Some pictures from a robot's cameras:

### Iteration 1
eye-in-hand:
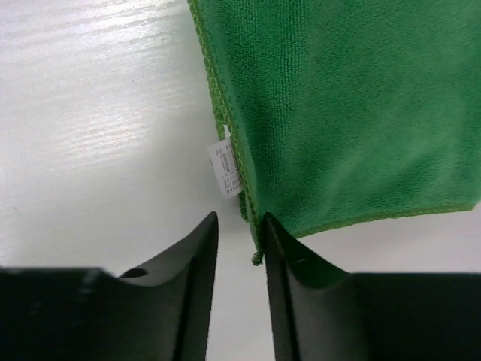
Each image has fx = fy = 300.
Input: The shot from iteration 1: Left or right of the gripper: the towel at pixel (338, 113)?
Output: right

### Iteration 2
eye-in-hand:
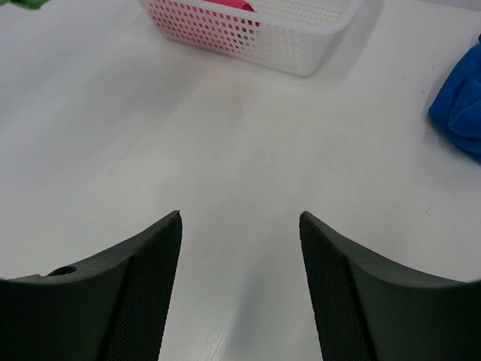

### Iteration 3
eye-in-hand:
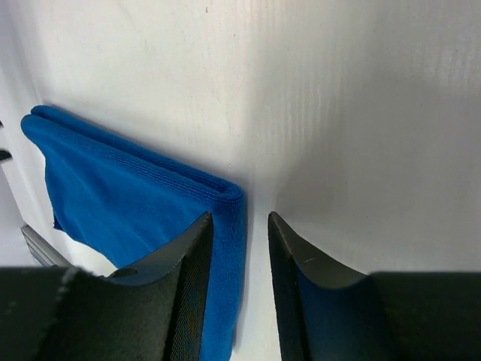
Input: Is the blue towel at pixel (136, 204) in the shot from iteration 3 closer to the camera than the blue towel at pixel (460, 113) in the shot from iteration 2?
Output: yes
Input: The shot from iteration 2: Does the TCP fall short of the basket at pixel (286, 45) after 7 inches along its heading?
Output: yes
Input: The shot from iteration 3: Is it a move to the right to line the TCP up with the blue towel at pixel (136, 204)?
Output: no
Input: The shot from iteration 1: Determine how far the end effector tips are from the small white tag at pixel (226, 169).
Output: 1.0 inches
